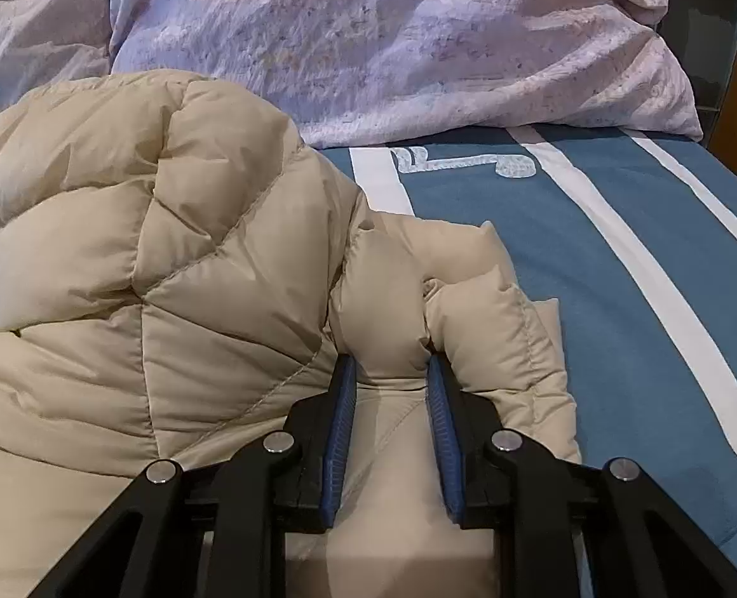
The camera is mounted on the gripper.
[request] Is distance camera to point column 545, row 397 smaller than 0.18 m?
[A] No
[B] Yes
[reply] [B]
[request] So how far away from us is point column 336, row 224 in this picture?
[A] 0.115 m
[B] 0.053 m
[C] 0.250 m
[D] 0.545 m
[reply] [A]
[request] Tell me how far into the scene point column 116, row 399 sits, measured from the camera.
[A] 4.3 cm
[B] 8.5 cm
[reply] [B]
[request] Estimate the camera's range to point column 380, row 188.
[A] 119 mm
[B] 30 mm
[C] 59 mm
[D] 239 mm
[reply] [D]
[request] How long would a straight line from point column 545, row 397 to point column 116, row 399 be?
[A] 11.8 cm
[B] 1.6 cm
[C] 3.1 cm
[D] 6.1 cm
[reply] [A]
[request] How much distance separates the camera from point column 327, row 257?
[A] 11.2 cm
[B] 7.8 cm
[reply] [A]
